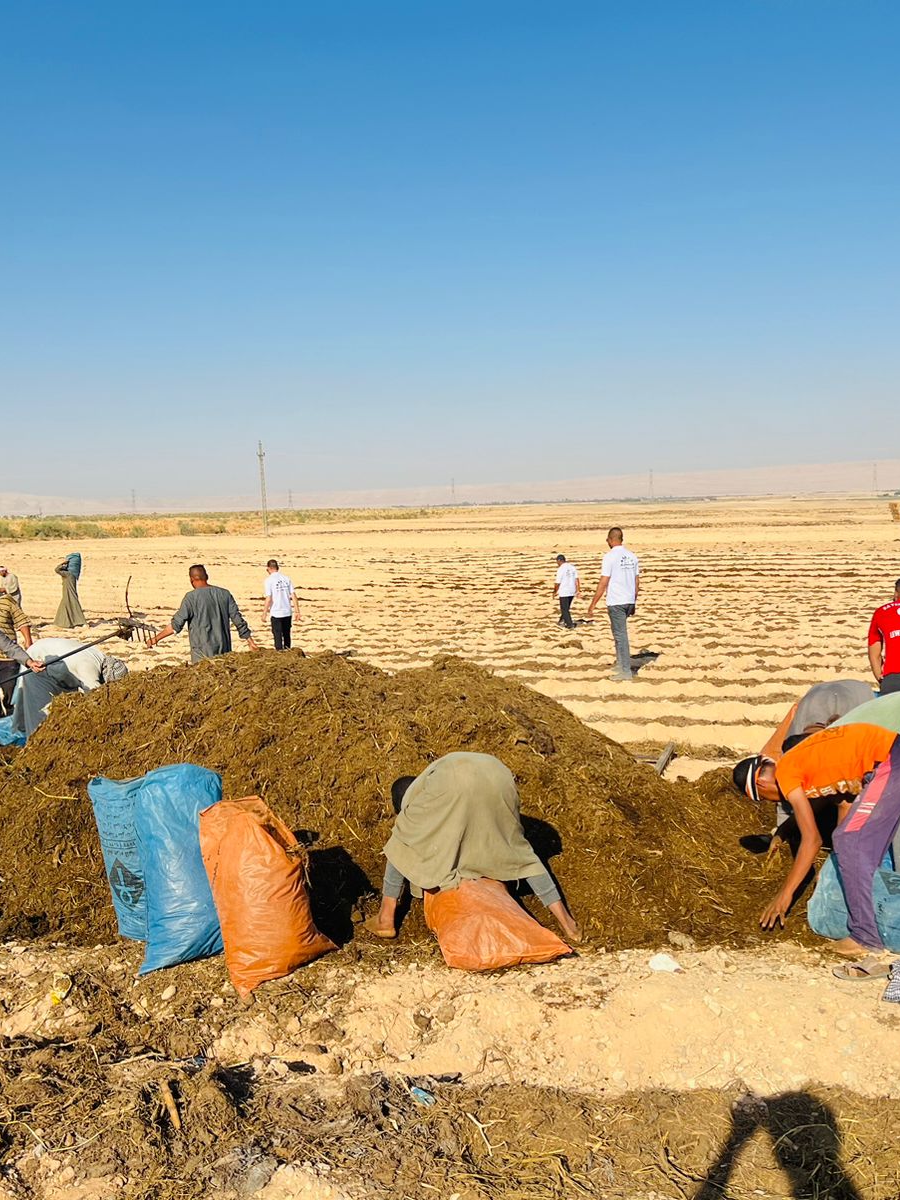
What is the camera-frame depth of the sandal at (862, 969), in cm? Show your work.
Edge pixels: (833, 974), (891, 964)
True size parallel to the image plane ≈ 26.7 cm
Apparent size = √((891 − 833)² + (974 − 964)²) = 59 px
Focal length ≈ 1030 px
Depth = focal length × true size ÷ apparent size = 1030 × 26.7 ÷ 59 = 466.1 cm
